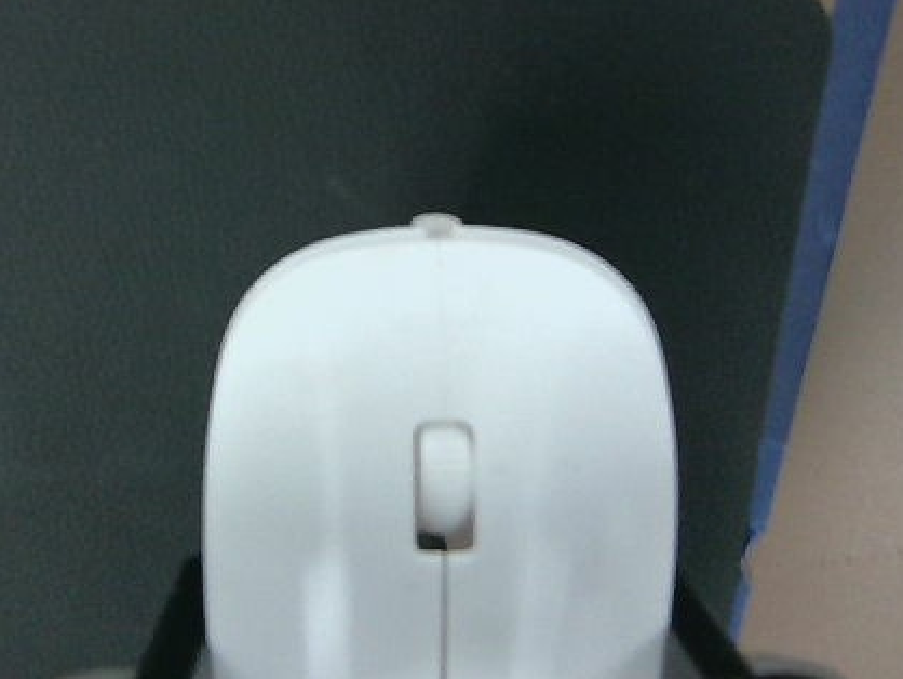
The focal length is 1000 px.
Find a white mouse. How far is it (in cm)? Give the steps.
Location: (441, 453)
Endpoints: (206, 485), (675, 485)
Apparent size = 675 - 206 = 469 px
Real size ≈ 5.7 cm
Depth = focal length · real size / apparent size = 1000 · 5.7 / 469 = 12.2 cm
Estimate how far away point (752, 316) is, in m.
0.180
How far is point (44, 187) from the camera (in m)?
0.175
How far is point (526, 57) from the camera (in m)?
0.169
